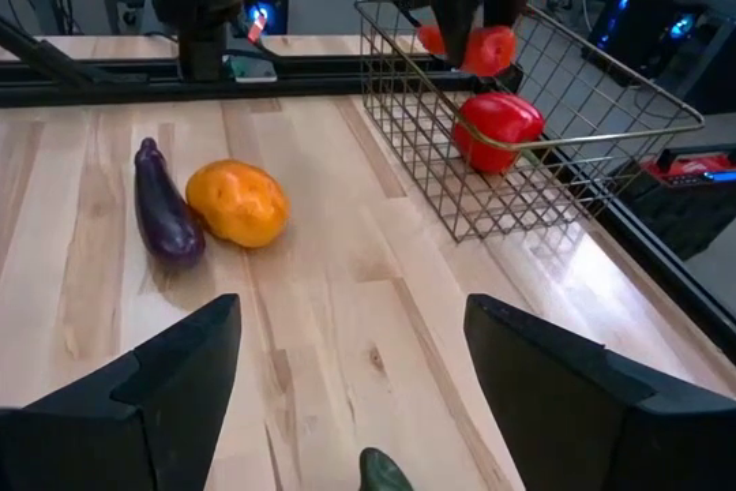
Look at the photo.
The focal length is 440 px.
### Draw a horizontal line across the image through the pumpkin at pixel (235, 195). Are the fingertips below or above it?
below

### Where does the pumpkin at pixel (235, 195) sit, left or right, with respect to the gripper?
left

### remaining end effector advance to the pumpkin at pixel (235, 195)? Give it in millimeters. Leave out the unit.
236

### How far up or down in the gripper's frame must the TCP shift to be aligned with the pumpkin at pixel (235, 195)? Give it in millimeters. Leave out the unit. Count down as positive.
30

